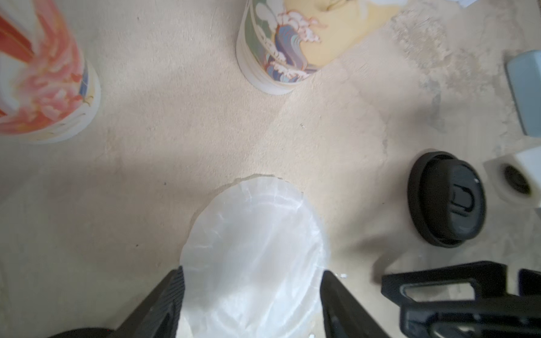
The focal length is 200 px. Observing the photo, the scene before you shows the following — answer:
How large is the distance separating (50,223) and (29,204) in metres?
0.014

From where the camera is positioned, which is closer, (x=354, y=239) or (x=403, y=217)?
(x=354, y=239)

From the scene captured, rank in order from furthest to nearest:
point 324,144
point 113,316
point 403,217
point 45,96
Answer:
1. point 403,217
2. point 324,144
3. point 113,316
4. point 45,96

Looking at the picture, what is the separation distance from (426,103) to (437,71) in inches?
1.79

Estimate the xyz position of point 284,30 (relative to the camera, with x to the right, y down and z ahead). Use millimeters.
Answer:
(6, -66, 104)

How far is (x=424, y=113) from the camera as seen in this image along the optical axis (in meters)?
0.232

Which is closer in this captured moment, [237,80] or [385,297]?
[237,80]

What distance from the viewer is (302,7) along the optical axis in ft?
0.295

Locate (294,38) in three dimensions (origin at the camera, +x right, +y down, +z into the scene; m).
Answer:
(0.012, -0.062, 0.104)

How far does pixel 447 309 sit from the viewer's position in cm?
11.7

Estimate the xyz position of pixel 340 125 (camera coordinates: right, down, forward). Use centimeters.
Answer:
(6.1, -3.6, 18.6)

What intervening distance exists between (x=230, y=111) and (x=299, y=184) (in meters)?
0.074

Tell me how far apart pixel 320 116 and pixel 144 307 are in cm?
16.5

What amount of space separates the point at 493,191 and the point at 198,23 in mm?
356

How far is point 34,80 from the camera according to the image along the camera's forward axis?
0.065 metres

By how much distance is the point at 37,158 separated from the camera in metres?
0.102

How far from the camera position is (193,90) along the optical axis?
0.139 metres

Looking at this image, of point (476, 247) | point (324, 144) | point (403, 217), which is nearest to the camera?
point (324, 144)

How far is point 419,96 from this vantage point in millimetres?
232

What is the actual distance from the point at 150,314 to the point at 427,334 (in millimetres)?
143

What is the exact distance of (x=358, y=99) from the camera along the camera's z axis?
19.7 cm

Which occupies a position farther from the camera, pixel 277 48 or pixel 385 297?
pixel 385 297

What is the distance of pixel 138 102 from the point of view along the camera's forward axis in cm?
12.5
